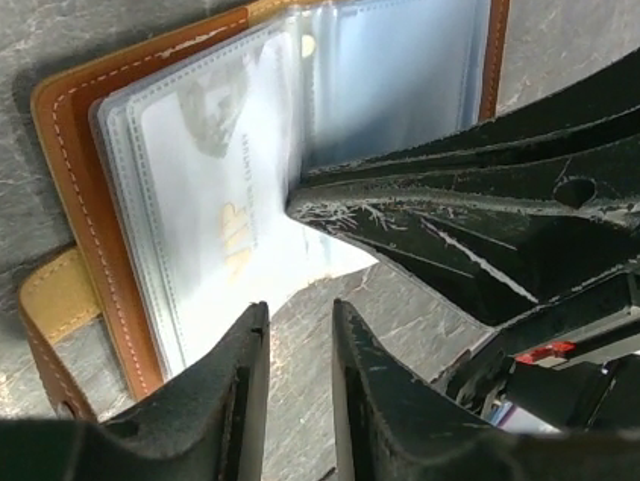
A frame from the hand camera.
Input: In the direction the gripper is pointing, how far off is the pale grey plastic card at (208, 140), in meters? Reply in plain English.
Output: Depth-wise, along the approach, the pale grey plastic card at (208, 140) lies in front of the fingers by 0.032m.
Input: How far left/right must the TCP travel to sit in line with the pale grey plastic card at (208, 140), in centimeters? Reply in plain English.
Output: The lateral shift required before the jaws line up with the pale grey plastic card at (208, 140) is 2.2cm to the left.
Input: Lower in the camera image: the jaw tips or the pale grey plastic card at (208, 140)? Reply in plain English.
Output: The jaw tips are lower in the camera image.
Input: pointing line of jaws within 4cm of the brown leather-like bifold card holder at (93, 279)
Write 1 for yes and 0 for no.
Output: 0
